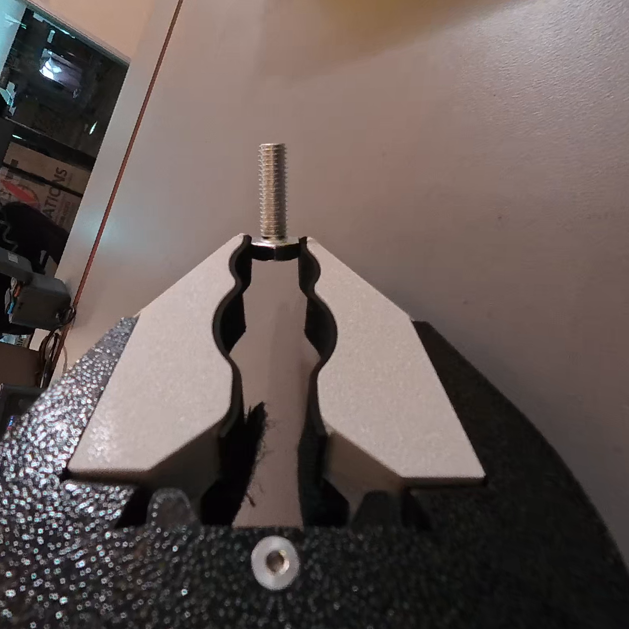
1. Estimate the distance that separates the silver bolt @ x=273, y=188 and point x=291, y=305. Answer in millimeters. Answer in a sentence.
The 3D distance between the silver bolt @ x=273, y=188 and point x=291, y=305 comes to 58 millimeters.
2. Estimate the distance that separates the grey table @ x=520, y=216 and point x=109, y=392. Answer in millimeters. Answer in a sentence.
The 3D distance between the grey table @ x=520, y=216 and point x=109, y=392 comes to 110 millimeters.
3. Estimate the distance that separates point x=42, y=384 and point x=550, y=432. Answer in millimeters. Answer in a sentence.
The 3D distance between point x=42, y=384 and point x=550, y=432 comes to 467 millimeters.
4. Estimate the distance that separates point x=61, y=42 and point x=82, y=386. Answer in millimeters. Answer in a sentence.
The 3D distance between point x=61, y=42 and point x=82, y=386 comes to 4419 millimeters.
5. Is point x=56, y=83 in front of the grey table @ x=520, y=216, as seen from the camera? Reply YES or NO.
NO
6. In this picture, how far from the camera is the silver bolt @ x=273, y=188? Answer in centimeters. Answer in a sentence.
Measured from the camera, the silver bolt @ x=273, y=188 is 12.6 centimeters away.
